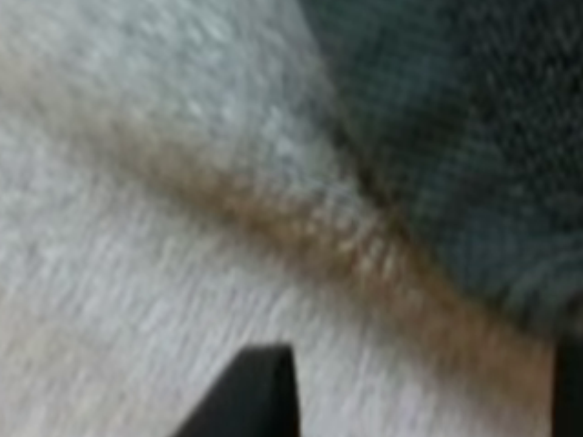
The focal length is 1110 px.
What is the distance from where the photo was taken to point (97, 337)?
0.584ft

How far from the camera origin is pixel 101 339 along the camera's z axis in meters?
0.178

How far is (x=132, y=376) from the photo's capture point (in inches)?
6.98

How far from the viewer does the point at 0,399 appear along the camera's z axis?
186 mm

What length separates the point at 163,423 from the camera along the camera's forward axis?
0.177 meters

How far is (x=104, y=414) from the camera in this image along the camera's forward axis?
0.590 ft
